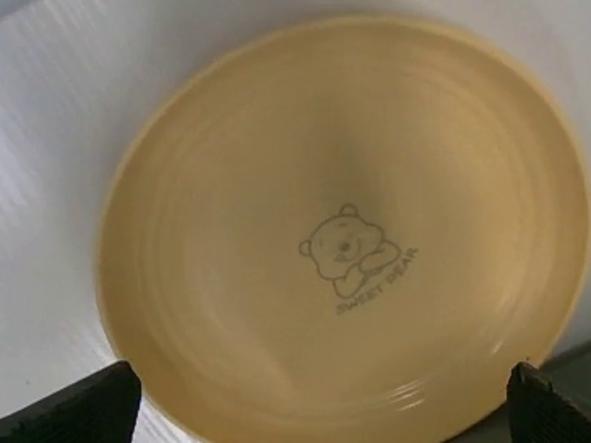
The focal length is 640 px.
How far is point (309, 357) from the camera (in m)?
0.290
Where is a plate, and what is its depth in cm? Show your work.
Pixel: (346, 232)
Edges: (99, 242), (590, 242)
Span in the image = 590 - 99 = 491 px
Real span ~ 19.7 cm
Distance = focal length * real span / span in the image = 640 * 19.7 / 491 = 25.7 cm
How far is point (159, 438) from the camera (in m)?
0.302
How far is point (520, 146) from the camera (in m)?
0.252
